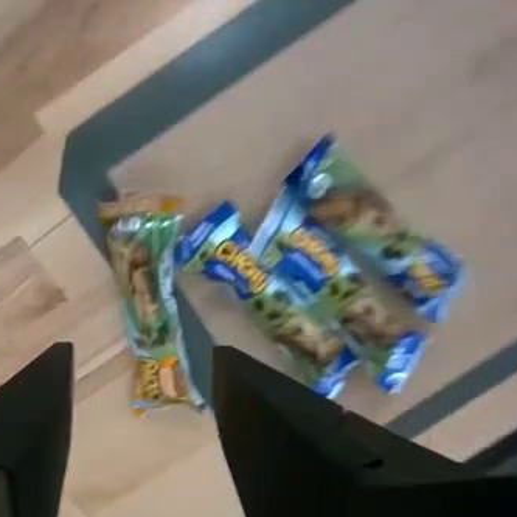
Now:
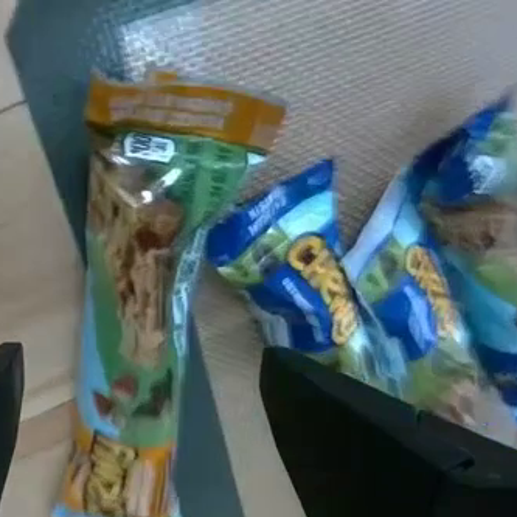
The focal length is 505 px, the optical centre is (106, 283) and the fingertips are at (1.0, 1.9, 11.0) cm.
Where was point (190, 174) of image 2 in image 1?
[148, 232]
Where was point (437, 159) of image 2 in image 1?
[296, 181]
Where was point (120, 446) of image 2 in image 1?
[151, 361]
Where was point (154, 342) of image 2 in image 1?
[151, 309]
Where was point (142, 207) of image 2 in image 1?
[130, 251]
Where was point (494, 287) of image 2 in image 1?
[359, 240]
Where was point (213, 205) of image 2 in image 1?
[163, 243]
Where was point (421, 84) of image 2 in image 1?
[281, 140]
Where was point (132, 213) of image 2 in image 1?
[126, 255]
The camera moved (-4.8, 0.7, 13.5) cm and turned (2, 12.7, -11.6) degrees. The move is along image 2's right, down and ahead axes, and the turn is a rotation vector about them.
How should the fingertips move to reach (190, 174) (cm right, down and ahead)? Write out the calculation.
Same point in image 1: (148, 232)
Lens distortion: small
Corrected for the turn = (148, 232) rotated by (-2, -12.7, 11.6) degrees = (44, 248)
Disparity in x = 44 - 190 = -146 px
Pixels from centre = 44 - 106 = -62 px
Depth = (focal length * move right - pixels from centre * move ahead) / disparity = (505 * (-4.8) - (-62) * 13.5) / (-146) = (-2424 - (-837)) / (-146) = -1587 / (-146) = 10.9 cm
Right of the camera = (x - centre x) * depth / focal length = (190 - 106) * 10.9 / 505 = 1.8 cm
Down from the camera = (y - centre y) * depth / focal length = (174 - 283) * 10.9 / 505 = -2.4 cm
From the fingertips = (right, down, depth) - fingertips = (1.8, -2.4, 10.9) - (1.0, 1.9, 11.0) = (0.8, -4.3, -0.1) cm
Between the fingers? no
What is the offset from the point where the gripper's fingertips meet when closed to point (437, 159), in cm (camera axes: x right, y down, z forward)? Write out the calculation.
Same point in image 1: (296, 181)
Lens distortion: small
Corrected for the turn = (296, 181) rotated by (-2, -12.7, 11.6) degrees = (190, 231)
Disparity in x = 190 - 437 = -247 px
Pixels from centre = 190 - 106 = 84 px
Depth = (focal length * move right - pixels from centre * move ahead) / disparity = (505 * (-4.8) - 84 * 13.5) / (-247) = (-2424 - 1134) / (-247) = -3558 / (-247) = 14.4 cm
Right of the camera: about 9.6 cm
Down from the camera: about -3.6 cm
From the fingertips = (right, down, depth) - fingertips = (9.6, -3.6, 14.4) - (1.0, 1.9, 11.0) = (8.6, -5.5, 3.4) cm
Between the fingers? no
